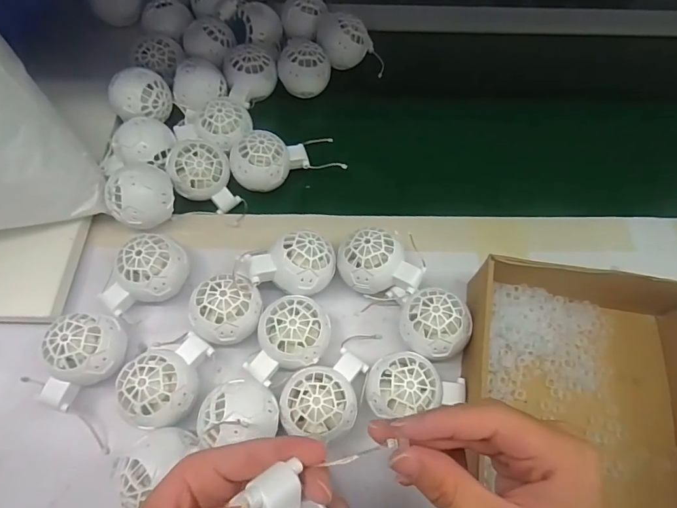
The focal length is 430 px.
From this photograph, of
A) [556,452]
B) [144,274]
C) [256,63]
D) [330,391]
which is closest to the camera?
[556,452]

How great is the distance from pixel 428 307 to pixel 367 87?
37.2 centimetres

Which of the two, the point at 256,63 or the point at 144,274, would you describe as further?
the point at 256,63

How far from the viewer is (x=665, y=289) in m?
0.382

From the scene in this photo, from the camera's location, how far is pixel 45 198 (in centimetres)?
40.0

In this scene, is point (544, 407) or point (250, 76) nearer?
point (544, 407)

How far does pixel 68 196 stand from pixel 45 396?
0.588ft

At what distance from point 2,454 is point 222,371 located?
0.189 metres

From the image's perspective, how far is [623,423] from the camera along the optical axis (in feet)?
1.239

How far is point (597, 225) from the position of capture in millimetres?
456

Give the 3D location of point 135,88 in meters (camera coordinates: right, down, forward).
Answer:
(-0.214, -0.175, 0.461)

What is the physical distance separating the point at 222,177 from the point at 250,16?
220mm

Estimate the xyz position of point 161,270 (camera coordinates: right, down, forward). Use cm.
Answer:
(-15.8, 1.5, 39.1)

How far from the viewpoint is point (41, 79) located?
0.513m

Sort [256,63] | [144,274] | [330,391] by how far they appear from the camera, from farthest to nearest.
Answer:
[256,63] → [144,274] → [330,391]

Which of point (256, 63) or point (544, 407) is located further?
point (256, 63)

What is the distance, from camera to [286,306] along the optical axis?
371 mm

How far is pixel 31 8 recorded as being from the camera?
0.524 metres

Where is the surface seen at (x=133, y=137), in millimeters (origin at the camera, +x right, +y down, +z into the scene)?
(-209, -119, 448)

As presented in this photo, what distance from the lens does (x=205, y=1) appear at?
21.07 inches

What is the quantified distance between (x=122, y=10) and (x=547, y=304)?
58.4 cm

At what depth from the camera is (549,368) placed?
39.8cm

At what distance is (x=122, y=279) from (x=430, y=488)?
31.1 centimetres
